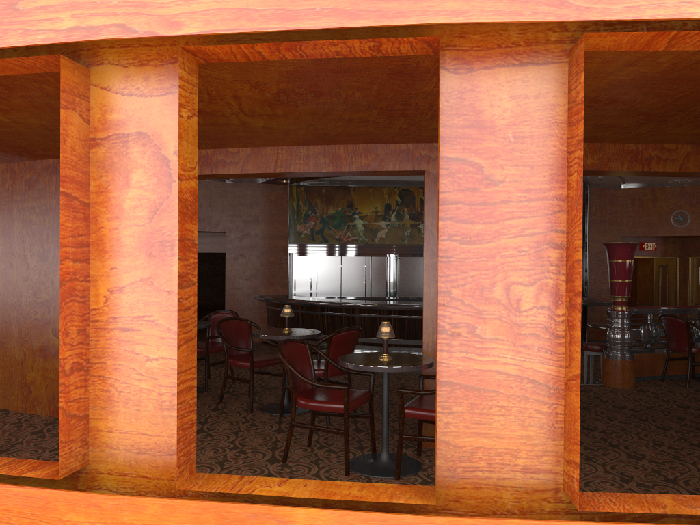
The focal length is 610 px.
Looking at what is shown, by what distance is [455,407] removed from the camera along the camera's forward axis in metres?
2.02

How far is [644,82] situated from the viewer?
295cm

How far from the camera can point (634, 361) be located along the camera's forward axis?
677 cm

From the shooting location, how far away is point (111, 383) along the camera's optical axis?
7.19ft

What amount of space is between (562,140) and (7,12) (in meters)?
1.89

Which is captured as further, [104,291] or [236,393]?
[236,393]

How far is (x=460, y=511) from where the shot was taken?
6.62 ft

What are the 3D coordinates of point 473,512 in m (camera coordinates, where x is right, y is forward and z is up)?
(0.41, 2.01, -0.80)

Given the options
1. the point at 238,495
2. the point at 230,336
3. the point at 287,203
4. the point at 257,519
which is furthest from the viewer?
the point at 287,203

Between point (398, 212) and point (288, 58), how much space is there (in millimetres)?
11991

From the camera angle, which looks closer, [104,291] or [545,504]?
[545,504]

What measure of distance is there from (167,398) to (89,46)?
4.27 ft

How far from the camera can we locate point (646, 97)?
3.21 m

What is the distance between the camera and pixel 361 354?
14.0 feet

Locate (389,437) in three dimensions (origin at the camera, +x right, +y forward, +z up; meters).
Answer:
(0.31, 4.74, -1.31)

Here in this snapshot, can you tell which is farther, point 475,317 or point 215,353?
point 215,353

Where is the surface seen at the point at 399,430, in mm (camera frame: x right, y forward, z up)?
(313, 3825, -1006)

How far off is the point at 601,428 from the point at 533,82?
12.9 ft

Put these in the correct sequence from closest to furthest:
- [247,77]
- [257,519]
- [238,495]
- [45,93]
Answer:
[257,519] → [238,495] → [247,77] → [45,93]

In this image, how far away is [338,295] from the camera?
46.3ft

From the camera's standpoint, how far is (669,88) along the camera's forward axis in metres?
3.04

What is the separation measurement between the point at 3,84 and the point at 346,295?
1128 centimetres

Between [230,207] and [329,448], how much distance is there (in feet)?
31.9
